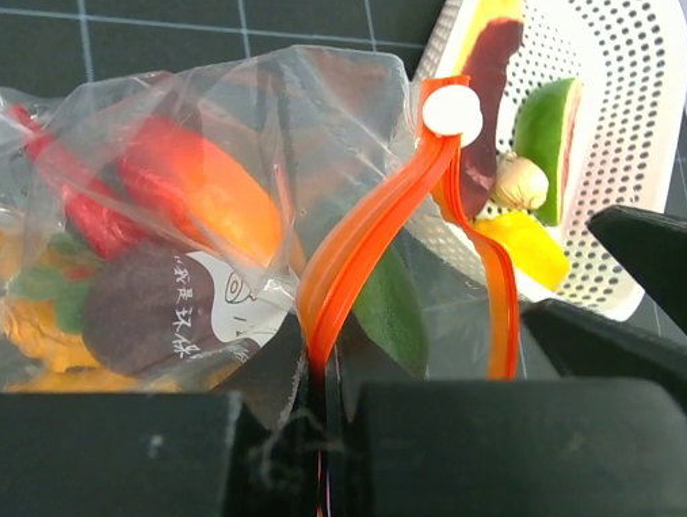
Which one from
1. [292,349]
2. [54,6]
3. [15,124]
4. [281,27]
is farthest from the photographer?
[281,27]

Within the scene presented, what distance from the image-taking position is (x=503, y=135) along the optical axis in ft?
1.559

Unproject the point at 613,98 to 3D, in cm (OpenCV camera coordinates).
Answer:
(27.0, -16.0, 52.9)

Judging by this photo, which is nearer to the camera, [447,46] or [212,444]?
[212,444]

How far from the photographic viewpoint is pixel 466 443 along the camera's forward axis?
3.3 cm

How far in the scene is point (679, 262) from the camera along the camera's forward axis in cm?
19.0

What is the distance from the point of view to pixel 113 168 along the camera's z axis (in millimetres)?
271

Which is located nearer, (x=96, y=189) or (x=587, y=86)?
(x=96, y=189)

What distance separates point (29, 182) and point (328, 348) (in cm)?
24.5

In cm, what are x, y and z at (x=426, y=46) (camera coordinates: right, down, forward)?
(7.0, -17.9, 44.6)

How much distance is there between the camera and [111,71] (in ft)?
1.043

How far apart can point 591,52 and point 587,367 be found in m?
0.494

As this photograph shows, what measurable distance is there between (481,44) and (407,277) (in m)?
0.207

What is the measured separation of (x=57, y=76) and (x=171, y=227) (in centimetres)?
12.7

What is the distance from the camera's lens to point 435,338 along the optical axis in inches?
16.50

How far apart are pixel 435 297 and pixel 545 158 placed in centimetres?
15.7

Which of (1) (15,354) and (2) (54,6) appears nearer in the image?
(1) (15,354)

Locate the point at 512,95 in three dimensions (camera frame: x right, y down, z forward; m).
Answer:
(0.155, -0.149, 0.485)

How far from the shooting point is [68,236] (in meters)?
0.271

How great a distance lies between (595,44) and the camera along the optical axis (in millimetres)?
541

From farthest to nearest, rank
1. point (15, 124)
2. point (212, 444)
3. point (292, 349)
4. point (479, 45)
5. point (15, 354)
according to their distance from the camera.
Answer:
point (479, 45)
point (15, 124)
point (15, 354)
point (292, 349)
point (212, 444)

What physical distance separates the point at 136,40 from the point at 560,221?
0.378 m

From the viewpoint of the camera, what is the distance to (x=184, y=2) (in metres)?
0.345
